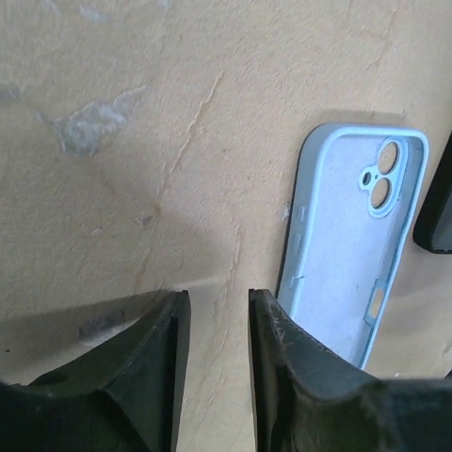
How far forward is the light blue case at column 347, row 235, measured from the fingertips along where the gripper points? Report lengths in cm. Format: JSON
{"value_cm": 5.1}

If the jaws kept going straight ahead, would they pass within 3 centimeters of the light blue case? Format: JSON
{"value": false}

